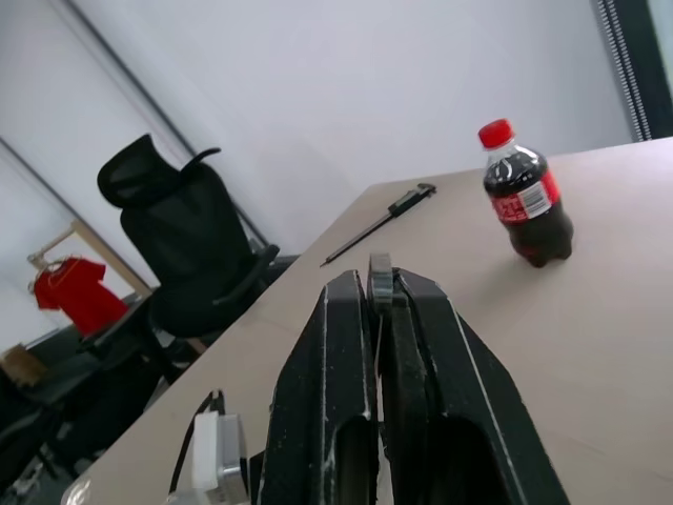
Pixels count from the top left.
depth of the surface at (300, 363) Around 6.7 cm.
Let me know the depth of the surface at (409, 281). Close to 8.6 cm.
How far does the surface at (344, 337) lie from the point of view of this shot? The camera is 6.9 cm from the surface at (344, 337).
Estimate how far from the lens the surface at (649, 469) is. About 23.9 cm from the camera.
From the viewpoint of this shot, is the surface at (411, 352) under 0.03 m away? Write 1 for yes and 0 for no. 0
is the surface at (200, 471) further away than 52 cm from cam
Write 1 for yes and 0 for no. 0
